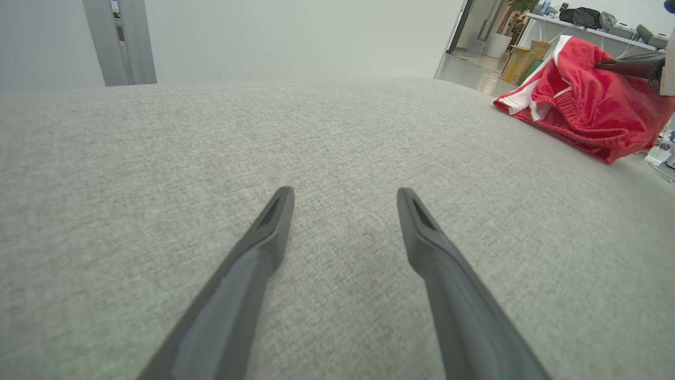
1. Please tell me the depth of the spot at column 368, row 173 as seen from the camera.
22.0 cm
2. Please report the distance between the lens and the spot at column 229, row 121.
24.3 cm
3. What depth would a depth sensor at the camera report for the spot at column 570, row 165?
26.1 cm
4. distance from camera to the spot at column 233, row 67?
51.0 cm
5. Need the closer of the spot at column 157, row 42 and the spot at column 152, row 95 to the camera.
the spot at column 152, row 95
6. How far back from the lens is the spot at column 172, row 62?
43.9 cm
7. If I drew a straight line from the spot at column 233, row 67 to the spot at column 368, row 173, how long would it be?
43.6 cm
